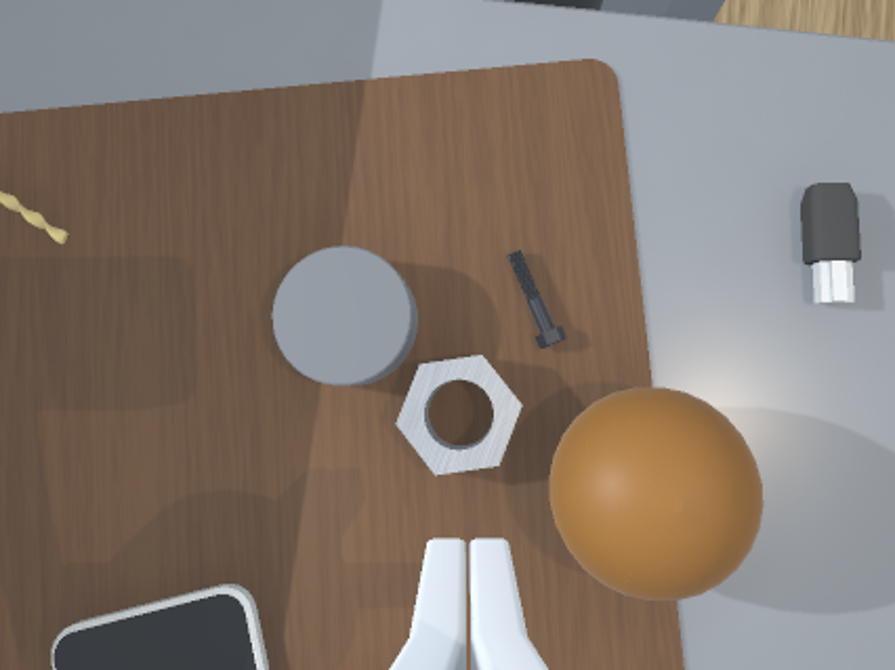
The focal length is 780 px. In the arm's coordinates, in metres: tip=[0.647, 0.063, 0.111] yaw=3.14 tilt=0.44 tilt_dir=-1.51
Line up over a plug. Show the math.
Plug: pixel (830, 240)
Where the gripper would land: (477, 489)
Error right in the image ≈ 0.129 m
Error up in the image ≈ 0.089 m
Image right, in the arm's axes = (cos(yaw), sin(yaw)) = (cos(3.14), sin(3.14)) = (-1.000, 0.002)
Image up, in the arm's axes = (-sin(yaw), cos(yaw)) = (-0.002, -1.000)
Move = error right × image right + error up × image up = 0.129 × (-1.000, 0.002) + 0.089 × (-0.002, -1.000) = (-0.129, -0.089) m
Goal = tip + move = (0.647, 0.063) + (-0.129, -0.089) = (0.518, -0.026) m
Distance to move = √((-0.129)² + (-0.089)²) = 0.157 m
Lined up already (within 0.02 m)? 0.157 ≥ 0.02, so no
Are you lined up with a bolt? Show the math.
Bolt: pixel (536, 303)
Where the gripper would land: (477, 489)
Error right in the image ≈ 0.023 m
Error up in the image ≈ 0.068 m
Image right, in the arm's axes = (cos(yaw), sin(yaw)) = (cos(3.14), sin(3.14)) = (-1.000, 0.002)
Image up, in the arm's axes = (-sin(yaw), cos(yaw)) = (-0.002, -1.000)
Move = error right × image right + error up × image up = 0.023 × (-1.000, 0.002) + 0.068 × (-0.002, -1.000) = (-0.023, -0.068) m
Goal = tip + move = (0.647, 0.063) + (-0.023, -0.068) = (0.624, -0.005) m
Distance to move = √((-0.023)² + (-0.068)²) = 0.072 m
Lined up (within 0.02 m)? 0.072 ≥ 0.02, so no
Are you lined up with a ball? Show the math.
Ball: pixel (656, 494)
Where the gripper would land: (477, 489)
Error right in the image ≈ 0.052 m
Error up in the image ≈ 0.007 m
Image right, in the arm's axes = (cos(yaw), sin(yaw)) = (cos(3.14), sin(3.14)) = (-1.000, 0.002)
Image up, in the arm's axes = (-sin(yaw), cos(yaw)) = (-0.002, -1.000)
Move = error right × image right + error up × image up = 0.052 × (-1.000, 0.002) + 0.007 × (-0.002, -1.000) = (-0.052, -0.007) m
Goal = tip + move = (0.647, 0.063) + (-0.052, -0.007) = (0.595, 0.056) m
Distance to move = √((-0.052)² + (-0.007)²) = 0.052 m
Lined up (within 0.02 m)? 0.052 ≥ 0.02, so no
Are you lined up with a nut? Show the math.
Nut: pixel (433, 448)
Where the gripper would land: (477, 489)
Error right in the image ≈ -0.014 m
Error up in the image ≈ 0.017 m
Image right, in the arm's axes = (cos(yaw), sin(yaw)) = (cos(3.14), sin(3.14)) = (-1.000, 0.002)
Image up, in the arm's axes = (-sin(yaw), cos(yaw)) = (-0.002, -1.000)
Move = error right × image right + error up × image up = -0.014 × (-1.000, 0.002) + 0.017 × (-0.002, -1.000) = (0.014, -0.017) m
Goal = tip + move = (0.647, 0.063) + (0.014, -0.017) = (0.661, 0.046) m
Distance to move = √(0.014² + (-0.017)²) = 0.022 m
Lined up (within 0.02 m)? 0.022 ≥ 0.02, so no
